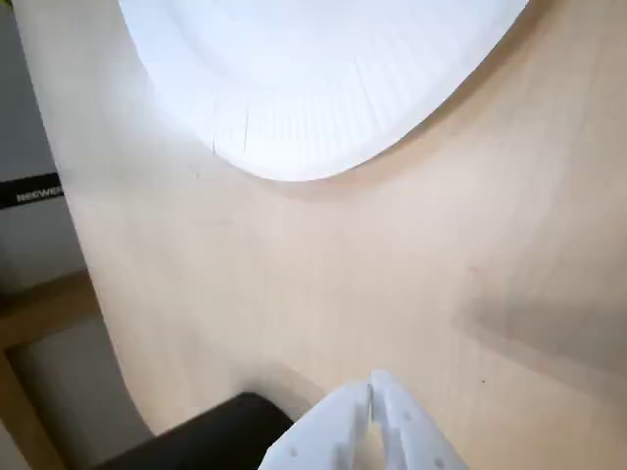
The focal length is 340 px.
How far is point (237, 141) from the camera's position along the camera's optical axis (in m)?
0.132

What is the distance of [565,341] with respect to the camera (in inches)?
3.45

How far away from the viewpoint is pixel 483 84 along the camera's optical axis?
0.267ft

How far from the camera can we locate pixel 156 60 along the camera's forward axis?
0.148 m

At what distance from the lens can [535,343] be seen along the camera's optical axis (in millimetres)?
92

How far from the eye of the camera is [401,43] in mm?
87

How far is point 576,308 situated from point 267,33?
11.9cm

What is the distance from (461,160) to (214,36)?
0.098 metres

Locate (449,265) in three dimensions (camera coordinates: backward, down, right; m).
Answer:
(-0.100, 0.003, 0.048)

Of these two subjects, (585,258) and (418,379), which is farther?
(418,379)

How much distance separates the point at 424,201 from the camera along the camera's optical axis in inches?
3.89

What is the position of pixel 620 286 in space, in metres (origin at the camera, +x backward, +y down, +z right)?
(-0.077, 0.007, 0.077)

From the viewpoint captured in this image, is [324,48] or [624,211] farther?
[324,48]

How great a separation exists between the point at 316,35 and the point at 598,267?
0.096m

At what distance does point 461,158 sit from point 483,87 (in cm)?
1.7

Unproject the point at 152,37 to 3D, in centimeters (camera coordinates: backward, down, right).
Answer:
(-14.6, -9.4, -5.7)

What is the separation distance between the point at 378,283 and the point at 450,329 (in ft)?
0.086

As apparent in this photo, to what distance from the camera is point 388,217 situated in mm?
108

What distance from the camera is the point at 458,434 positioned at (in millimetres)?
117

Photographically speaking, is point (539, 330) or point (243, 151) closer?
point (539, 330)
